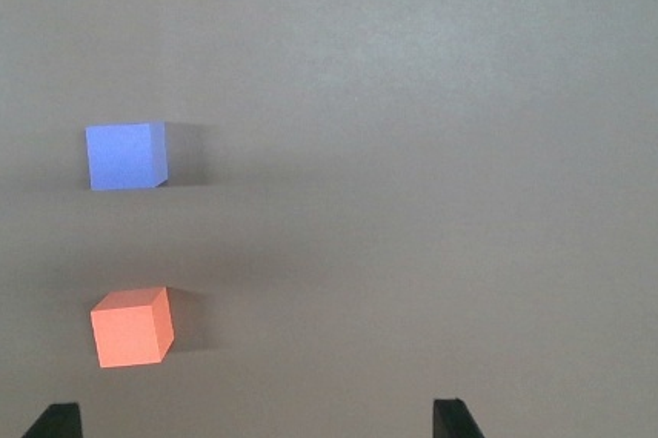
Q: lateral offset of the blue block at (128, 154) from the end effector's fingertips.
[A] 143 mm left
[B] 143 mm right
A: [A] 143 mm left
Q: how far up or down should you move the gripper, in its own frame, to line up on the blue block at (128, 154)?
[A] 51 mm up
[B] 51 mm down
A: [A] 51 mm up
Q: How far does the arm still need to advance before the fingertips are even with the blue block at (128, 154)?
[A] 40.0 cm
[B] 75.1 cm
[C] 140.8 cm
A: [A] 40.0 cm
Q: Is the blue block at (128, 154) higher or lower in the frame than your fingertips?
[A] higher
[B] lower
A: [A] higher
